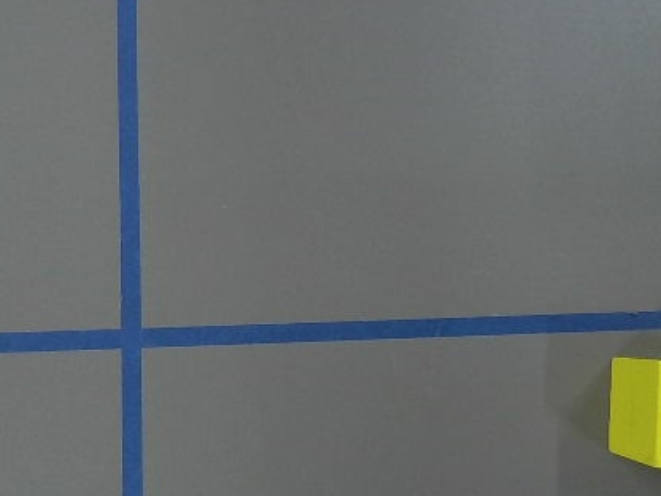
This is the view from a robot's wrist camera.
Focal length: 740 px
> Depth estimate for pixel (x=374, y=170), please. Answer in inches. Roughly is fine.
16 inches
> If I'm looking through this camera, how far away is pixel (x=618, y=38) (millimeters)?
418 millimeters
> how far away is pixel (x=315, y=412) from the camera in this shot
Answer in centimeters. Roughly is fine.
38 centimeters
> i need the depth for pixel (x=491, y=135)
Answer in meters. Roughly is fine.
0.41 meters
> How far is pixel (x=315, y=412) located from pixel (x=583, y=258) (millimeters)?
168 millimeters
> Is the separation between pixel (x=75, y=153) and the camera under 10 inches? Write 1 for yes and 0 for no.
0
